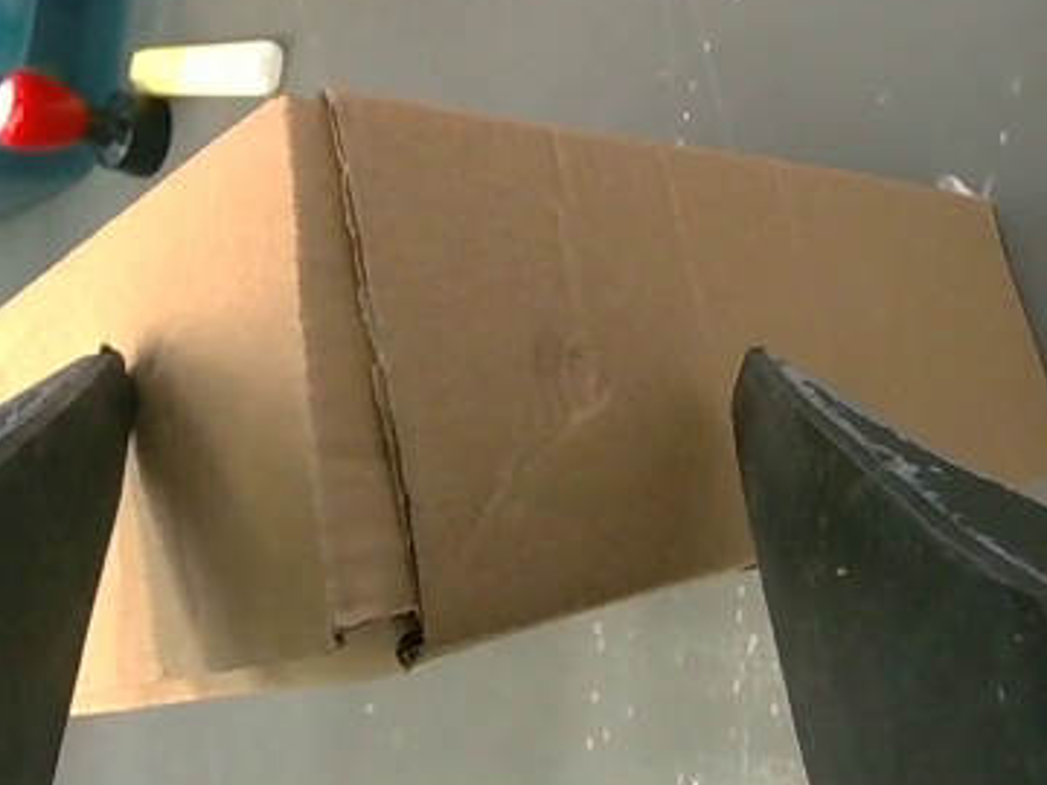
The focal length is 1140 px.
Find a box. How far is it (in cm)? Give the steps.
Location: (437, 344)
Endpoints: (304, 101), (460, 643)
Size in the image = sqrt((460 - 304)^2 + (643 - 101)^2) = 564 px
Real size: about 6.1 cm
Depth = focal length * real size / size in the image = 1140 * 6.1 / 564 = 12.3 cm
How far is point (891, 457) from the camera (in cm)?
10.7
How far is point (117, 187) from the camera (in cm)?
59.1
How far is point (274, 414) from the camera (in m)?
0.121
